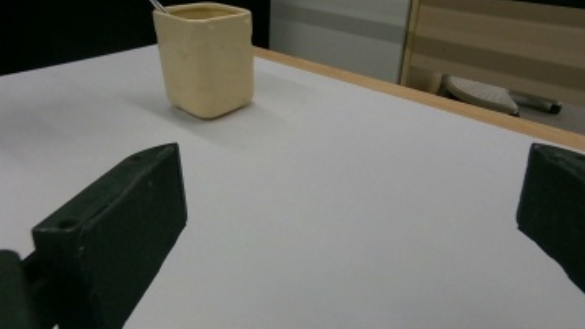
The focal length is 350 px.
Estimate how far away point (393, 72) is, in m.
1.61
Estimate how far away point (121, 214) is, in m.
0.07
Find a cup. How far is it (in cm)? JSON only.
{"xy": [202, 30], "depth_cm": 33.8}
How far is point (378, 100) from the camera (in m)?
0.46
